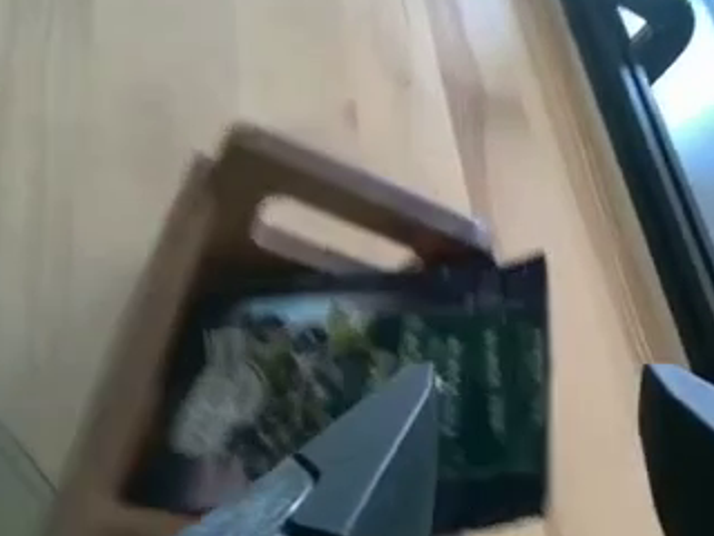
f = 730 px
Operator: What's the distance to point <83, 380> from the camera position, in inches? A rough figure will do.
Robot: 8 in
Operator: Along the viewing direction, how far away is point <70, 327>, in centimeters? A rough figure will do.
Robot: 20 cm
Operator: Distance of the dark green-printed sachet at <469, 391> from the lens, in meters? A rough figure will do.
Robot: 0.16 m
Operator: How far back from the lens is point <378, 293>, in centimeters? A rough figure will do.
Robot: 17 cm
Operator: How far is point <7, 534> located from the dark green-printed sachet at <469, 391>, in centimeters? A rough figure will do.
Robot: 10 cm
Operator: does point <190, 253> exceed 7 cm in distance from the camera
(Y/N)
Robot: Y
